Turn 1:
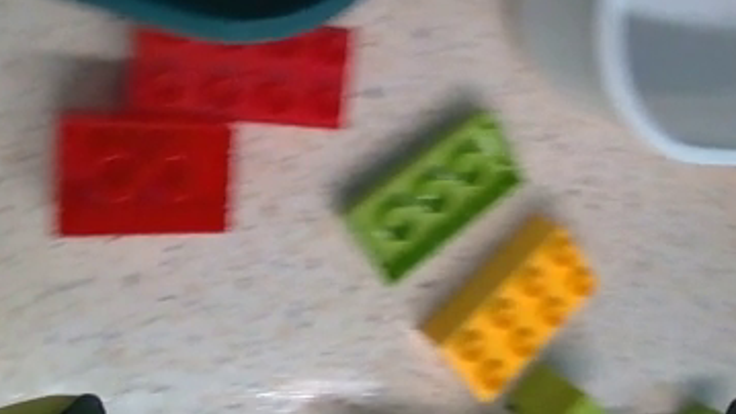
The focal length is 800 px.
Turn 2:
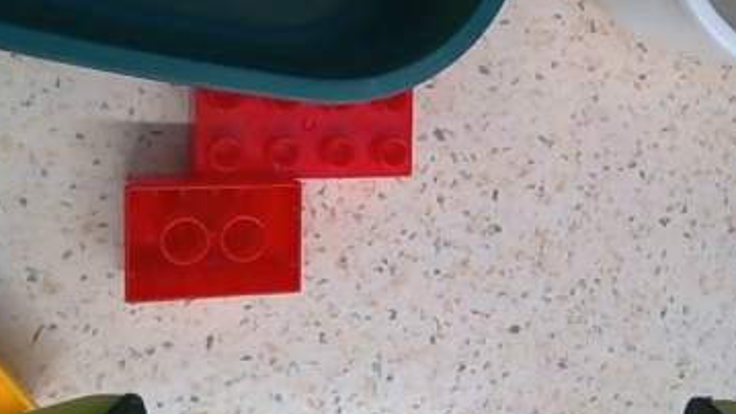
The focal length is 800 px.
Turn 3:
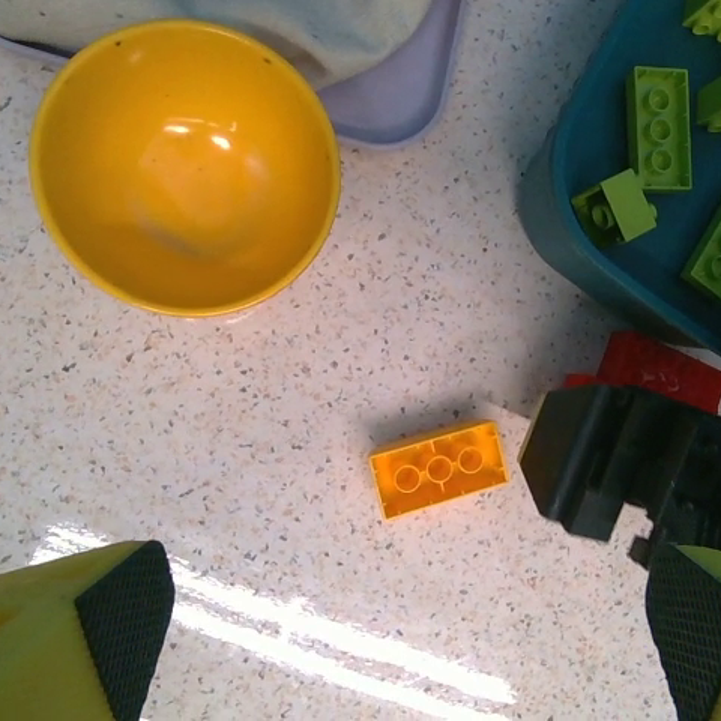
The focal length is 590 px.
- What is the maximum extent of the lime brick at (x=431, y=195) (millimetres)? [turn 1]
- 63 mm
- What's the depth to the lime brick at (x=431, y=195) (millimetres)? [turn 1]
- 277 mm
